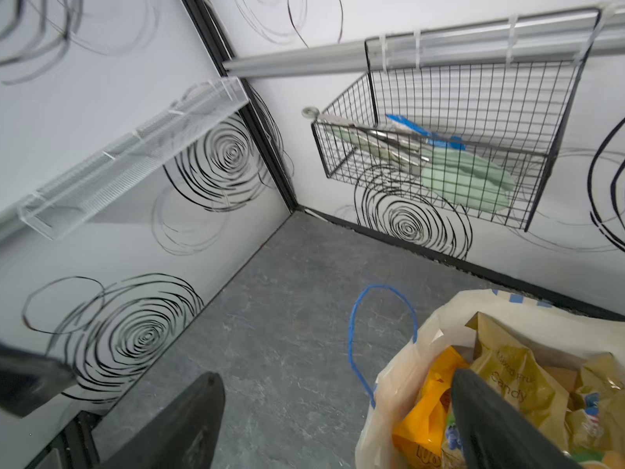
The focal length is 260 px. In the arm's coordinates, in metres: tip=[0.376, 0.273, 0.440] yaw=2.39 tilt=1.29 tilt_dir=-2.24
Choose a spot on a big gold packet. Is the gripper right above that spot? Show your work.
Big gold packet: at (509, 373)
Spot straight below the gripper: below the picture
Gap right in the picture ≈ 0.134 m
Gap up in the picture ≈ 0.072 m
Picture right, in the arm's axes = (cos(yaw), sin(yaw)) = (cos(2.39), sin(2.39)) = (-0.731, 0.683)
Picture up, in the arm's axes = (-sin(yaw), cos(yaw)) = (-0.683, -0.731)
Move = gap right × picture right + gap up × picture up = 0.134 × (-0.731, 0.683) + 0.072 × (-0.683, -0.731) = (-0.147, 0.039) m
Target = tip + move = (0.376, 0.273) + (-0.147, 0.039) = (0.229, 0.312) m
Length of the move = √((-0.147)² + 0.039²) = 0.152 m
Lined up (within 0.02 m)? 0.152 ≥ 0.02, so no
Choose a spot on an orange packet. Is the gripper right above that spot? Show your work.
Orange packet: at (424, 409)
Spot straight below the gripper: below the picture
Gap right in the picture ≈ 0.038 m
Gap up in the picture ≈ 0.045 m
Picture right, in the arm's axes = (cos(yaw), sin(yaw)) = (cos(2.39), sin(2.39)) = (-0.731, 0.683)
Picture up, in the arm's axes = (-sin(yaw), cos(yaw)) = (-0.683, -0.731)
Move = gap right × picture right + gap up × picture up = 0.038 × (-0.731, 0.683) + 0.045 × (-0.683, -0.731) = (-0.059, -0.007) m
Target = tip + move = (0.376, 0.273) + (-0.059, -0.007) = (0.317, 0.266) m
Length of the move = √((-0.059)² + (-0.007)²) = 0.059 m
Lined up (within 0.02 m)? 0.059 ≥ 0.02, so no
